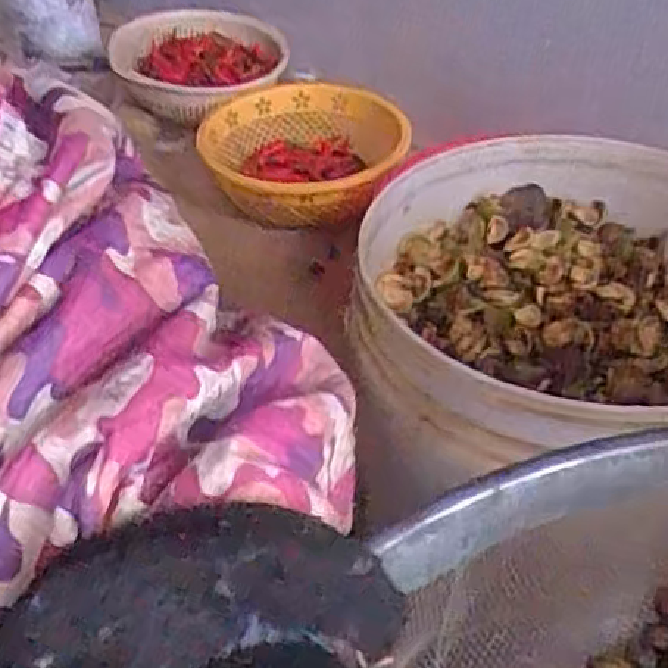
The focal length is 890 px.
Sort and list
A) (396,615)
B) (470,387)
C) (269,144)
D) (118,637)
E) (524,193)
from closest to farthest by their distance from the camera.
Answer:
(118,637) → (396,615) → (470,387) → (524,193) → (269,144)

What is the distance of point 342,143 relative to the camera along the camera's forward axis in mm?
1336

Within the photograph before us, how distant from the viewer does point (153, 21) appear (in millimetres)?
1449

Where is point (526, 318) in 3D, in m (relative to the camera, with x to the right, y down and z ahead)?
(0.133, -0.011, 0.622)

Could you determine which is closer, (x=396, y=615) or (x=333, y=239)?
(x=396, y=615)

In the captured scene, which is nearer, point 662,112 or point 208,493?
point 208,493

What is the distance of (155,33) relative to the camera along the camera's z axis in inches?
56.22

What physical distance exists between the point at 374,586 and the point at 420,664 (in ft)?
0.45

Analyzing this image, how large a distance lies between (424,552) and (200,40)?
1.22 metres

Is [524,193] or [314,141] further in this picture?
[314,141]

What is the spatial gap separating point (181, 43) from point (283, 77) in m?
0.17

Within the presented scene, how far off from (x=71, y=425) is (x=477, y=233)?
528 millimetres

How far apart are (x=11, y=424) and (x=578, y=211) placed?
0.56 metres

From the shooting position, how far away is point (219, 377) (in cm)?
23.8

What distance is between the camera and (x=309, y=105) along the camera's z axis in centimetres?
137.1

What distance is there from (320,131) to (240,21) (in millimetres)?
289

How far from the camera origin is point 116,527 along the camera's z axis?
0.21 m

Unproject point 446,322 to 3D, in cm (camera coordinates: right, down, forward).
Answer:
(7.9, -0.8, 63.1)

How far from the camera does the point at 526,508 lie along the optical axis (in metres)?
0.33

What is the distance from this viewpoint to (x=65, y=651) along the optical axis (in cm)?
18.7

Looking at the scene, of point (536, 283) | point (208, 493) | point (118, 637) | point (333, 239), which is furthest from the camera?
point (333, 239)

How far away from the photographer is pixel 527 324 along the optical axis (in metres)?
0.62

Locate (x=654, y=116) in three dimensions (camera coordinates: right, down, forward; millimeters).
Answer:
(384, -261, 1078)
